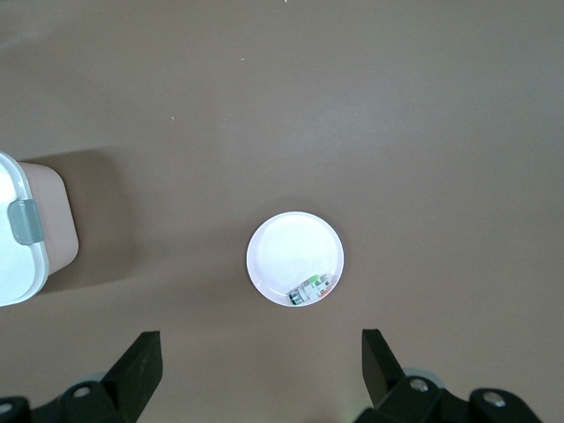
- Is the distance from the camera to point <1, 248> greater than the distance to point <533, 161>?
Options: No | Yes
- No
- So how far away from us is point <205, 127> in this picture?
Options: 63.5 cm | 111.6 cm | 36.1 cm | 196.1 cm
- 63.5 cm
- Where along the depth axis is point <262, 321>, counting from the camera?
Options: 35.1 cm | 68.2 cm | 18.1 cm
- 68.2 cm
